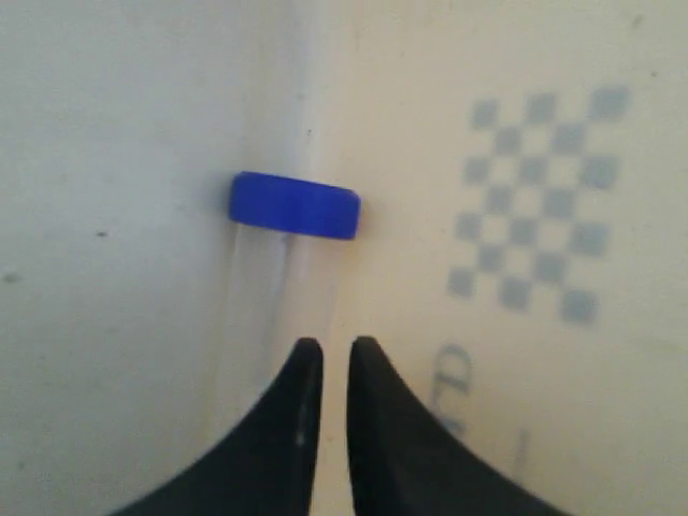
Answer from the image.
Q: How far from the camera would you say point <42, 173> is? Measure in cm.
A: 12.9 centimetres
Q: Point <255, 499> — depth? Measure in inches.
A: 2.4 inches
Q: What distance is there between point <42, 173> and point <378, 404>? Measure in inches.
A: 3.9 inches
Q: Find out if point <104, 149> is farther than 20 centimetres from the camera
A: no
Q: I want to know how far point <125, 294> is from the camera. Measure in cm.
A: 14.0 centimetres
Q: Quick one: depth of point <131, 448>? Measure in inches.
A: 5.6 inches
